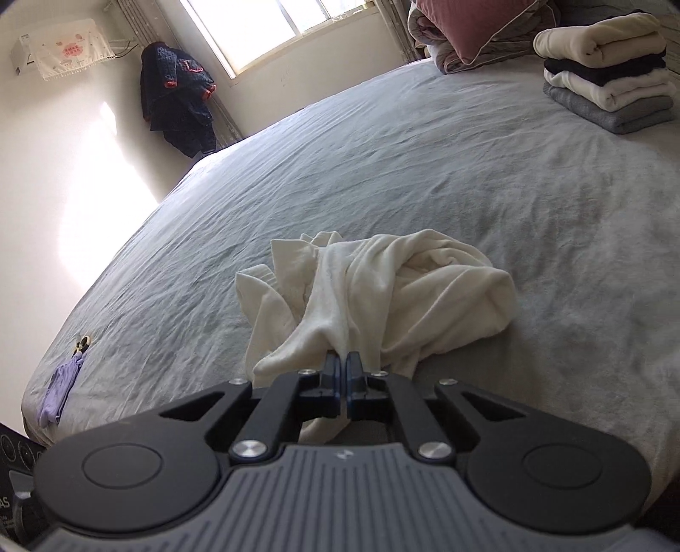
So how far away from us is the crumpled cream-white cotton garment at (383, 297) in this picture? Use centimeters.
Roughly 15.5cm
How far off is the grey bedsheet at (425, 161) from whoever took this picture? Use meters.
Roughly 0.413m
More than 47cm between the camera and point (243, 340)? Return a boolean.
False
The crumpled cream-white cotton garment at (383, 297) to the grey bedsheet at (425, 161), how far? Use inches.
Roughly 12.9in
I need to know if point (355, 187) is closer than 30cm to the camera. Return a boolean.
False
